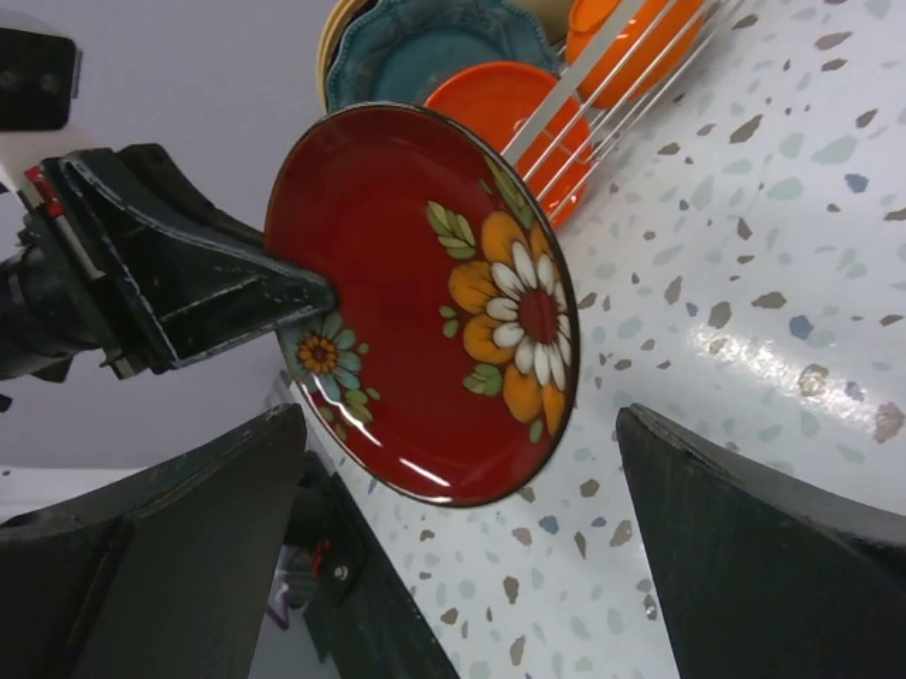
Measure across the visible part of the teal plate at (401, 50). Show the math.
True size ≈ 17.1 cm
Opposite edges: (337, 57), (545, 40)
Apparent size = sqrt((545 - 337)^2 + (57 - 40)^2) = 209 px
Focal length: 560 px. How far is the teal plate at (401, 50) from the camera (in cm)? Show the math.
Distance = focal length * true size / apparent size = 560 * 17.1 / 209 = 45.8 cm
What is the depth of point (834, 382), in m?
0.296
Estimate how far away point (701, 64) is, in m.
0.437
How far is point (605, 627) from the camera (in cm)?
34.7
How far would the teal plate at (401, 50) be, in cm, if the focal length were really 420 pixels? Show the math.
Distance = focal length * true size / apparent size = 420 * 17.1 / 209 = 34.4 cm
